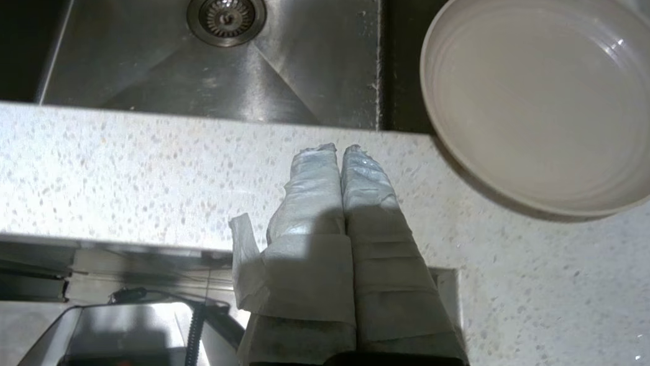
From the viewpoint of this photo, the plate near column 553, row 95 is 319 mm away.
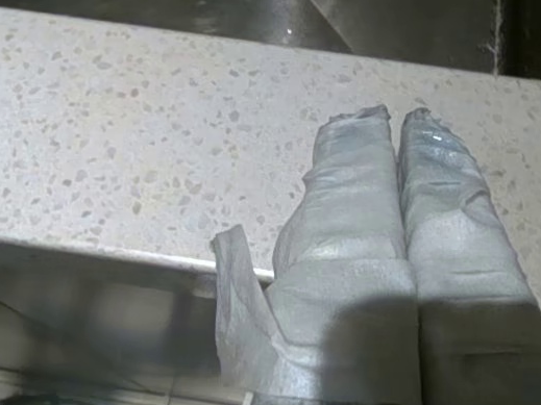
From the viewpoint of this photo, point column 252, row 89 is 268 mm away.
